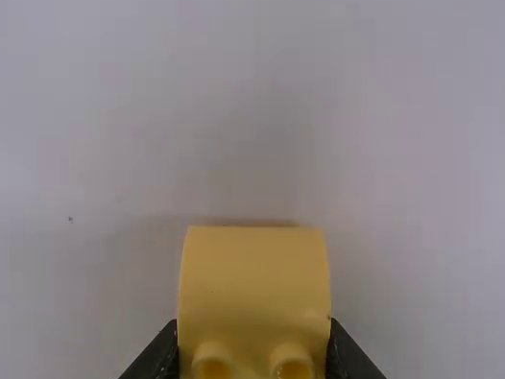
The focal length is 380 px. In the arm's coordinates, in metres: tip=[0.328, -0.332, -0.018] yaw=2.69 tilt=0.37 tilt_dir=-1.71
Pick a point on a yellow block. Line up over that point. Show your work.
Yellow block: at (254, 277)
Going straight down, the gripper lands at: (248, 340)
Error right in the picture ≈ 0.002 m
Error up in the picture ≈ 0.020 m
Picture right, in the arm's axes = (cos(yaw), sin(yaw)) = (cos(2.69), sin(2.69)) = (-0.900, 0.436)
Picture up, in the arm's axes = (-sin(yaw), cos(yaw)) = (-0.436, -0.900)
Move = error right · picture right + error up · picture up = 0.002 · (-0.900, 0.436) + 0.020 · (-0.436, -0.900) = (-0.011, -0.017) m
Target = tip + move = (0.328, -0.332) + (-0.011, -0.017) = (0.317, -0.349) m
Length of the move = √((-0.011)² + (-0.017)²) = 0.02025 m
Lined up to begin with (within 0.02 m)? 0.02025 ≥ 0.02, so no
